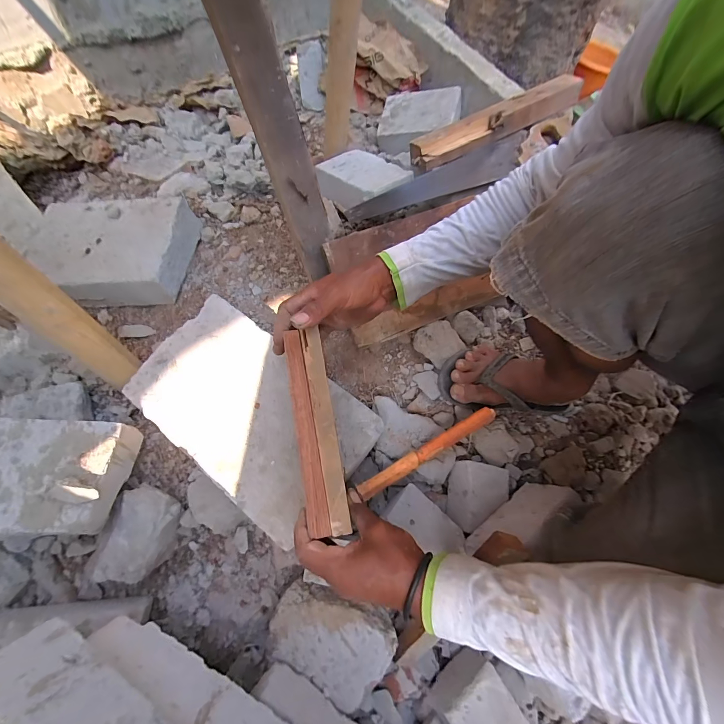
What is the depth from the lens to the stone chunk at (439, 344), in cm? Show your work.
Opposite edges: (418, 329), (443, 363)
True span parallel to the image plane ≈ 7.6 cm
Span in pixels = √((443 − 418)² + (363 − 329)²) = 42 px
Focal length ≈ 330 px
Distance from the camera = focal length × true span / span in pixels = 330 × 7.6 / 42 = 59.7 cm
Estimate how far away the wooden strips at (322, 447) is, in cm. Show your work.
Opposite edges: (298, 329), (331, 539)
True span parallel to the image plane ≈ 23.0 cm
Span in pixels = √((331 − 298)² + (539 − 329)²) = 213 px
Distance from the camera = focal length × true span / span in pixels = 330 × 23.0 / 213 = 35.6 cm
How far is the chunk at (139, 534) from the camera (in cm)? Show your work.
Opposite edges: (148, 485), (100, 583)
True span parallel to the image plane ≈ 14.9 cm
Span in pixels = √((148 − 100)² + (583 − 485)²) = 109 px
Distance from the camera = focal length × true span / span in pixels = 330 × 14.9 / 109 = 45.1 cm
